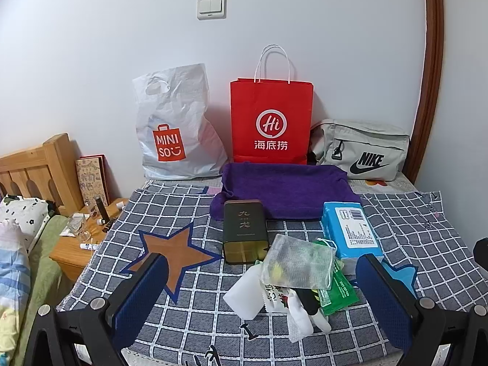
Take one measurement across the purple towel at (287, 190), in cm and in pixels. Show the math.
Physical span ≈ 34.2 cm
Opposite edges: (222, 190), (352, 190)
Span in pixels = 352 − 222 = 130 px
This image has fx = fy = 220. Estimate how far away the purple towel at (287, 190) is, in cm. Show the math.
Distance = focal length × physical span ÷ span in pixels = 220 × 34.2 ÷ 130 = 57.9 cm
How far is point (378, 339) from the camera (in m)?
0.26
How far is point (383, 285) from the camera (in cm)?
7.9
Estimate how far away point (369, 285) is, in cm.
9.2
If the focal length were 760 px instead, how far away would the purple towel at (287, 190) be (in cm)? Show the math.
Distance = focal length × physical span ÷ span in pixels = 760 × 34.2 ÷ 130 = 199.9 cm
